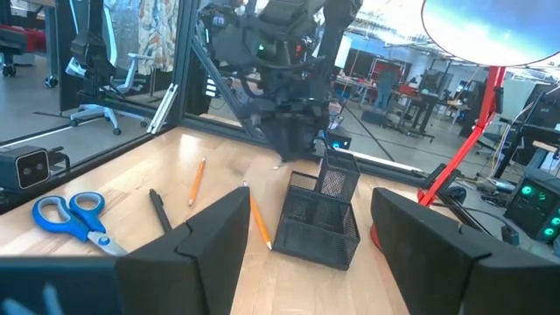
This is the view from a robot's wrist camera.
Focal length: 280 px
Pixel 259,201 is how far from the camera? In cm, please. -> Approximately 51.2 cm.
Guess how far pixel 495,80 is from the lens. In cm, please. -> Its depth is about 40.8 cm.
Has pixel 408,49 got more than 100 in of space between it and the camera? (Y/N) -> Y.
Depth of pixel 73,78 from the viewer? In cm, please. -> Somewhere near 309.1 cm.
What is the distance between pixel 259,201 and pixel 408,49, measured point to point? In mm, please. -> It comes to 4598 mm.
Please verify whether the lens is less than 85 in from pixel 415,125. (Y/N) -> N.
